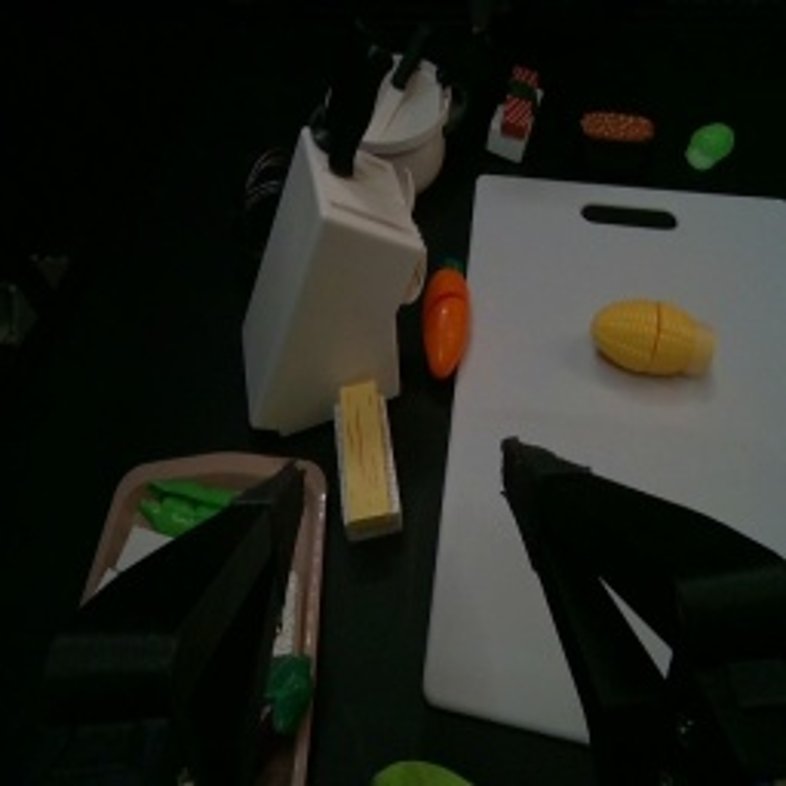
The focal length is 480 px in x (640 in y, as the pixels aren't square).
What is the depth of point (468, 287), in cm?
39.9
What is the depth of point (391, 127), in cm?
41.1
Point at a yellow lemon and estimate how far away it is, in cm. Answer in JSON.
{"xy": [649, 336], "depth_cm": 32.4}
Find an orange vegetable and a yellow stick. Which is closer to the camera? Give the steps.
Orange vegetable: pixel (446, 317), depth ≈ 35.0 cm
Yellow stick: pixel (366, 455), depth ≈ 30.1 cm
Comparison: 30.1 < 35.0
Closer: yellow stick
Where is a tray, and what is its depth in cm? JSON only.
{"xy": [314, 541], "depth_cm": 30.0}
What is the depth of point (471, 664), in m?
0.272
